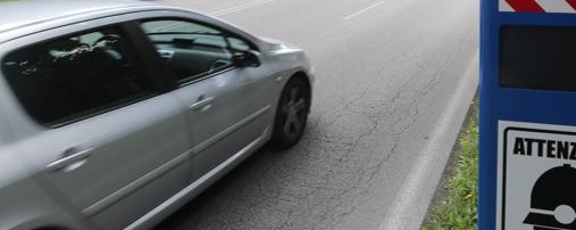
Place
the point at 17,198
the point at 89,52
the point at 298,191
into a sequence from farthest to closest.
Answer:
the point at 298,191
the point at 89,52
the point at 17,198

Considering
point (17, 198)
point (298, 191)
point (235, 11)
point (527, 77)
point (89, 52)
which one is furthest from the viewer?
point (235, 11)

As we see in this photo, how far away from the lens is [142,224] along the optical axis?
4115mm

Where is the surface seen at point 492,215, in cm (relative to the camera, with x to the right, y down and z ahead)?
(75, 37, 267)

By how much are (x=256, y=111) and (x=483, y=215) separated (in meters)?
2.84

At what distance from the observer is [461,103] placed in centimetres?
757

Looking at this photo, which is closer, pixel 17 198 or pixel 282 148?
pixel 17 198

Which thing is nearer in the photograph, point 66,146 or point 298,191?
point 66,146

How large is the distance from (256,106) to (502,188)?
293cm

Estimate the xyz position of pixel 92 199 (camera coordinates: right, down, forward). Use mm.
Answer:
(-917, 399, 3664)

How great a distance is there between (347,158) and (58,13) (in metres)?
2.57

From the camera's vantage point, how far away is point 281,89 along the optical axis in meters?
5.75

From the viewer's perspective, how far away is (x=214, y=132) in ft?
15.6

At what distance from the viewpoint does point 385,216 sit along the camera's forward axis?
15.4 ft

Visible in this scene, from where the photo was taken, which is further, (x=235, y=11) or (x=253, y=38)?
(x=235, y=11)

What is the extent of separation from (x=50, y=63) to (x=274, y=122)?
2.28m

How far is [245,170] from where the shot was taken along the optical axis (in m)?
5.59

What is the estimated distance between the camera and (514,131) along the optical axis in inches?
99.6

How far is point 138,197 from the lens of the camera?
4035mm

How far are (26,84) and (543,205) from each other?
2.36 m

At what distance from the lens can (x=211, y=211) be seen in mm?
4867

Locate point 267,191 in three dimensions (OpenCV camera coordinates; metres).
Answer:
(-0.13, 0.52, 5.15)

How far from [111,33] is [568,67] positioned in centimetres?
264
